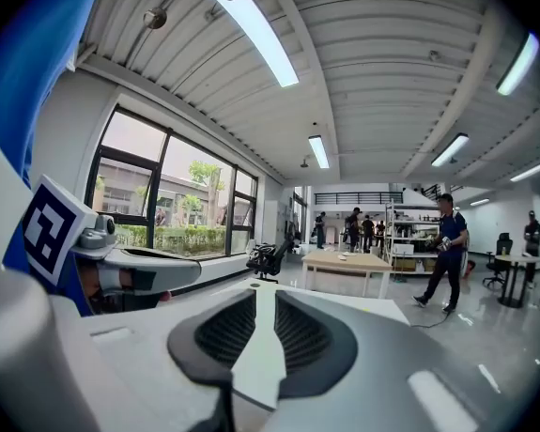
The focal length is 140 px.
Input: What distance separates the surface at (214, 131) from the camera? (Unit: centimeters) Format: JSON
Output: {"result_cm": 212.4}
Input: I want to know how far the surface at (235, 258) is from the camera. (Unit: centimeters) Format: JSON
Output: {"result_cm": 296.0}
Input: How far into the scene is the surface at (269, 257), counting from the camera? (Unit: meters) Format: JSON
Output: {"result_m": 2.327}
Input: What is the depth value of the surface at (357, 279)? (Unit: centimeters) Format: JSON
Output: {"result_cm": 278.4}
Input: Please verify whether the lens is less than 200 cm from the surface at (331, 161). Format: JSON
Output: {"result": false}
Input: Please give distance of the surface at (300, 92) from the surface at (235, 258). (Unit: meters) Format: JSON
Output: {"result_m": 3.156}
